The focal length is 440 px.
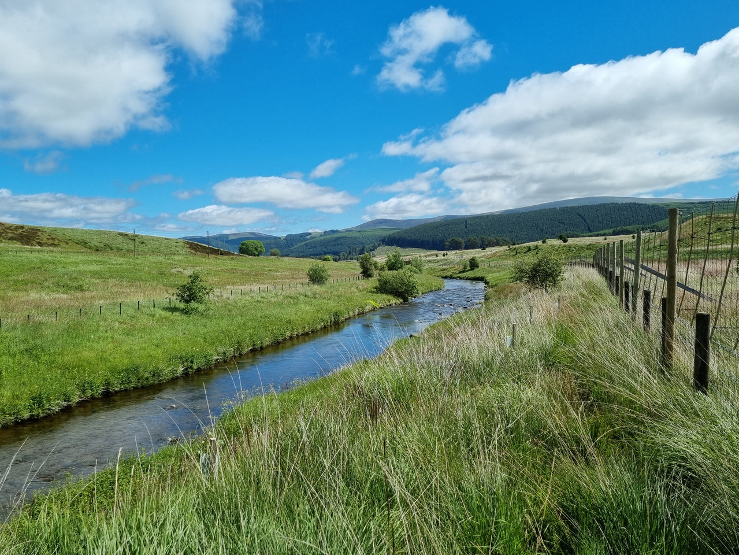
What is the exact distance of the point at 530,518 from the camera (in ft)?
10.8

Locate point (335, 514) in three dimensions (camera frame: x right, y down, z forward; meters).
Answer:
(-0.25, 1.70, 3.13)

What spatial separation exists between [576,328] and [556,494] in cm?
578

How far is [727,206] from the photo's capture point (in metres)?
6.90

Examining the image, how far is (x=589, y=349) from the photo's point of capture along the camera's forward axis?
6.88 m

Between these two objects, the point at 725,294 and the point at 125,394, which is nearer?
the point at 725,294

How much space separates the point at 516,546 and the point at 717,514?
4.24 feet

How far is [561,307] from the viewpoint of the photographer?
12.8 m

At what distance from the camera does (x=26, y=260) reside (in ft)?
147

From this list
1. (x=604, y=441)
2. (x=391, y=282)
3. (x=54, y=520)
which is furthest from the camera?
(x=391, y=282)

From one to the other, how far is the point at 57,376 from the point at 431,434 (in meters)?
16.1

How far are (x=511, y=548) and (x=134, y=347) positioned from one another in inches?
788

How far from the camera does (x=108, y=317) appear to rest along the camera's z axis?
23.5 m

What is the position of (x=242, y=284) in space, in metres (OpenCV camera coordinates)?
(-14.38, 0.86, 49.22)

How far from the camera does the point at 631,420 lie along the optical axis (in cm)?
480

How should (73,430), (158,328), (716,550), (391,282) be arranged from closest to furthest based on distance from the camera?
(716,550) < (73,430) < (158,328) < (391,282)

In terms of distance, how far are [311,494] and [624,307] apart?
9.43 metres

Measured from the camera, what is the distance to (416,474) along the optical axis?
3529mm

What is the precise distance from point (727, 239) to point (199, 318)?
82.4ft

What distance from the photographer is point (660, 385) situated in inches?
190

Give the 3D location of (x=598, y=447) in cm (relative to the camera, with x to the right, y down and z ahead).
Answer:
(222, 166, 434)

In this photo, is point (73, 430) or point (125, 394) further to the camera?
point (125, 394)

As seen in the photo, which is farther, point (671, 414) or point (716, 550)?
point (671, 414)
